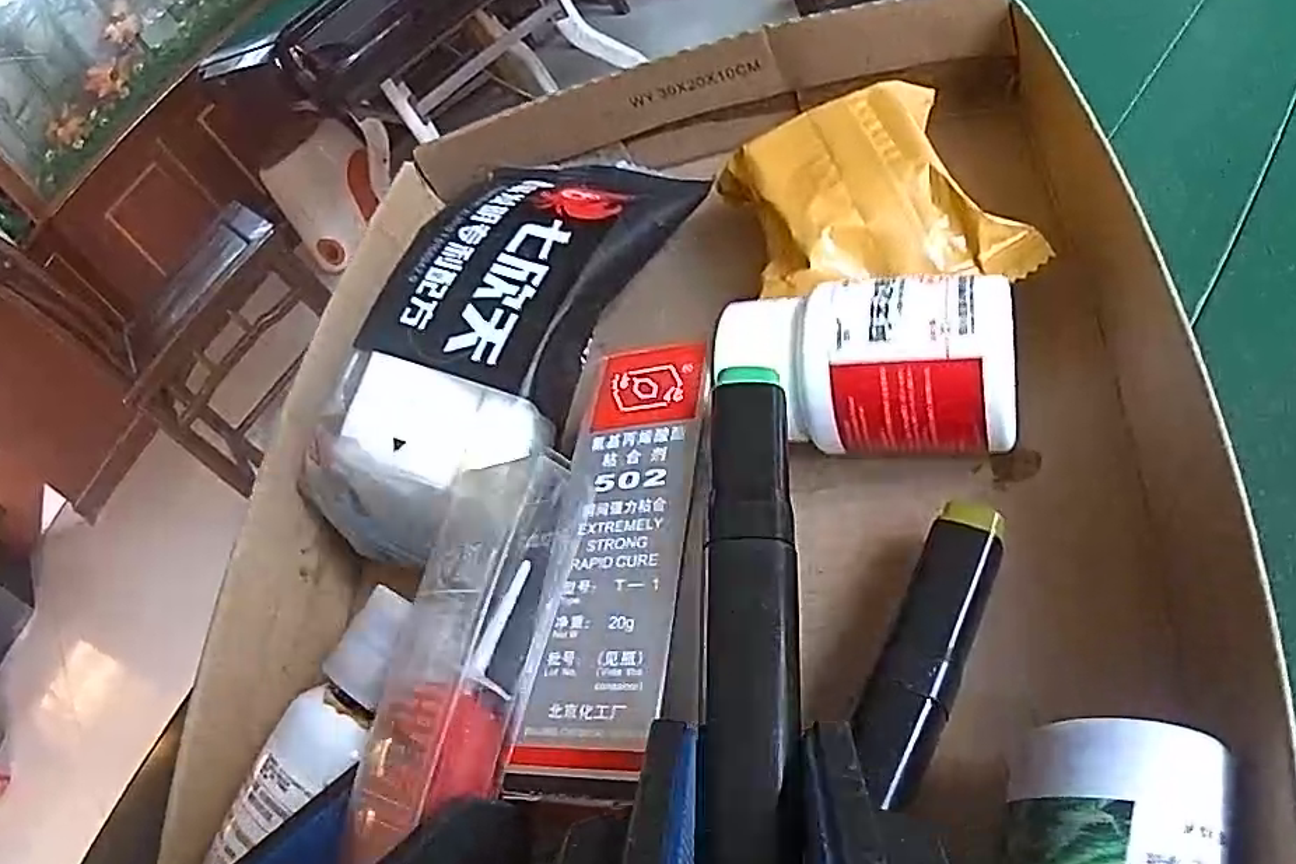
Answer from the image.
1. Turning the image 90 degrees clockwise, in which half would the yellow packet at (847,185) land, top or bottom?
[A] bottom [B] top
[A] bottom
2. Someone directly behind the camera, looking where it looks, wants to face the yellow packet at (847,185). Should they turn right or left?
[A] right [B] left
[A] right
